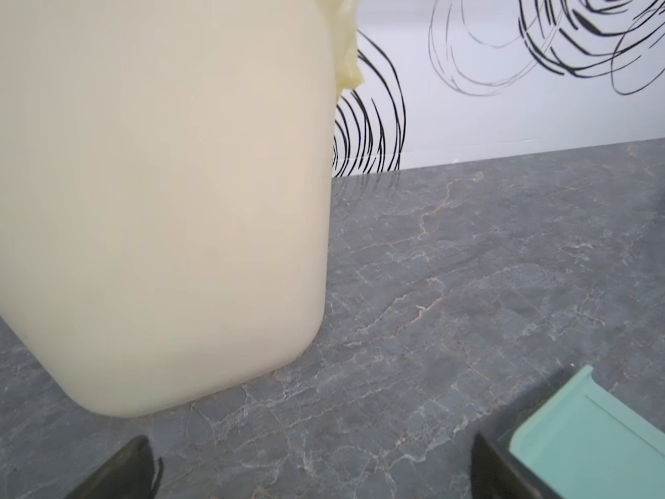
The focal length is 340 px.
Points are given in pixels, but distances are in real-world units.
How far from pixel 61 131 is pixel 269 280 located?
0.109 m

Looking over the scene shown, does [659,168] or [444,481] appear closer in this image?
[444,481]

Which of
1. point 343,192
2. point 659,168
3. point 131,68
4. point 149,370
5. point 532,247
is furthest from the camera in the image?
point 659,168

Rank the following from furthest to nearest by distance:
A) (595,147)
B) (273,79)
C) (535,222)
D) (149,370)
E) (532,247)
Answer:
(595,147) → (535,222) → (532,247) → (149,370) → (273,79)

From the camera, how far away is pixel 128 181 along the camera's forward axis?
0.123 m

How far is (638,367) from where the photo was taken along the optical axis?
246 millimetres

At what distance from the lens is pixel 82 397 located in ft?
0.600

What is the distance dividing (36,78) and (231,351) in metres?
0.151

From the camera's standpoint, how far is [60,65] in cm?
9.8

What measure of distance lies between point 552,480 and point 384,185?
0.351m

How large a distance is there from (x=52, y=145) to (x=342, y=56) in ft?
0.380

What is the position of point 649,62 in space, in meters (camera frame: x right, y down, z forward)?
(0.510, -0.282, 0.585)

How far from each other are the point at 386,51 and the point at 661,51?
0.461 meters

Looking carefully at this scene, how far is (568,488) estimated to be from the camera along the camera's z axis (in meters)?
0.184

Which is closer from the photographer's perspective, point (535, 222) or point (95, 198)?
point (95, 198)

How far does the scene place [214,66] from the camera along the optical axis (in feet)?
0.376

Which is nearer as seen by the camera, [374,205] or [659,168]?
[374,205]

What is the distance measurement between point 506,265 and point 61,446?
14.54 inches

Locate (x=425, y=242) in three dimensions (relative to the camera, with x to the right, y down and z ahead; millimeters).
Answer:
(96, -6, 364)

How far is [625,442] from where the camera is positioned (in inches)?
8.01

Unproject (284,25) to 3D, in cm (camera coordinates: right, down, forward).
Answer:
(-1.7, -7.3, 11.9)

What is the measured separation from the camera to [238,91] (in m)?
0.123

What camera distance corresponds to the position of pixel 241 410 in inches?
8.40
